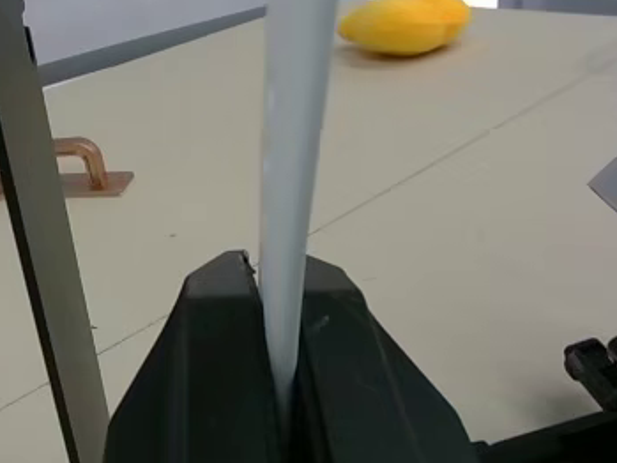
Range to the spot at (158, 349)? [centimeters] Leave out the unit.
6.9
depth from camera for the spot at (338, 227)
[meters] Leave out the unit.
0.398
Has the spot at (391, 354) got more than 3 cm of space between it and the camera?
yep
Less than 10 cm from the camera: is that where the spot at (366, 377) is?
yep
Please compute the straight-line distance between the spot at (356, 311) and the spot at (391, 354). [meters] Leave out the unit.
0.006
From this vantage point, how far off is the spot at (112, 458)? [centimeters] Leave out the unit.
6.0
